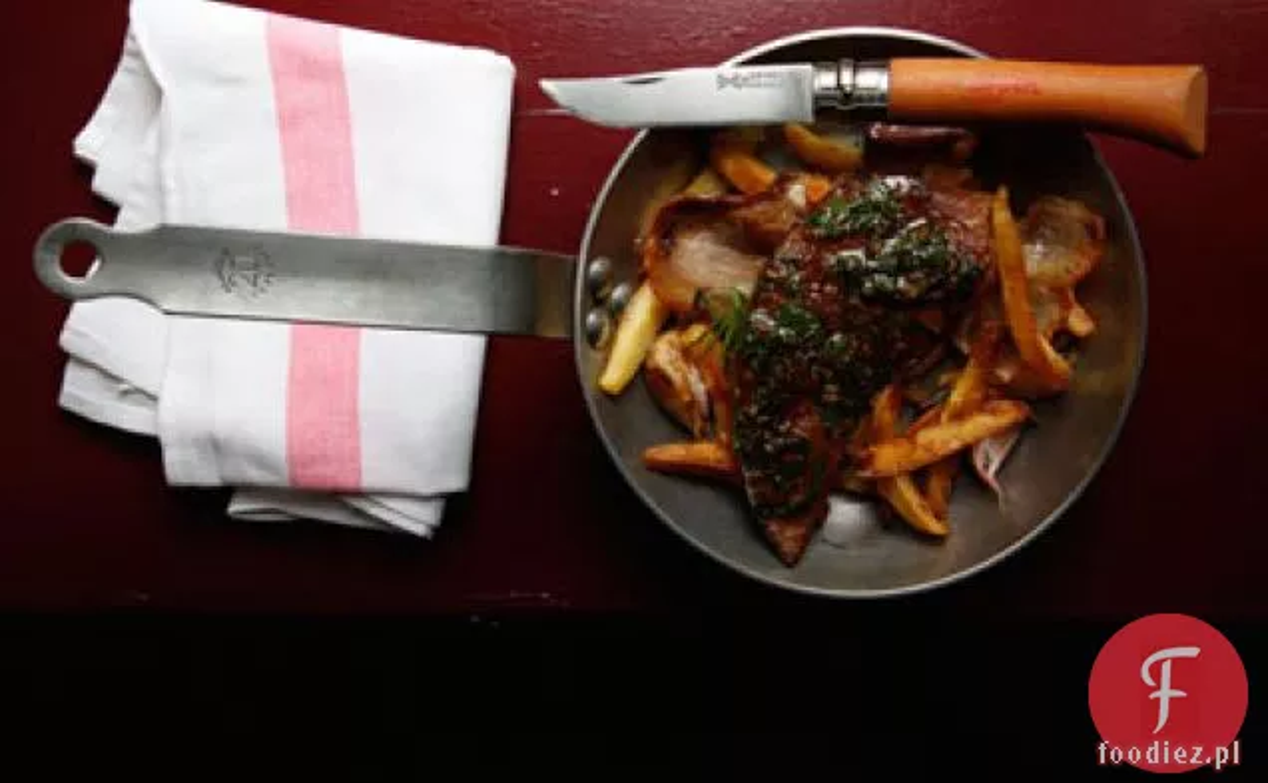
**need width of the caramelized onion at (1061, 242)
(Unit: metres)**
0.030m

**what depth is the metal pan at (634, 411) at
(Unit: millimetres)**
707mm

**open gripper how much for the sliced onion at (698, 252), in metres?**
0.038m

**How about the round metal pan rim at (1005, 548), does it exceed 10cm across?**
yep

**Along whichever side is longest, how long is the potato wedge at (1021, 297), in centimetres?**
6.8cm

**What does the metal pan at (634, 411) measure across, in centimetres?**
16.0cm

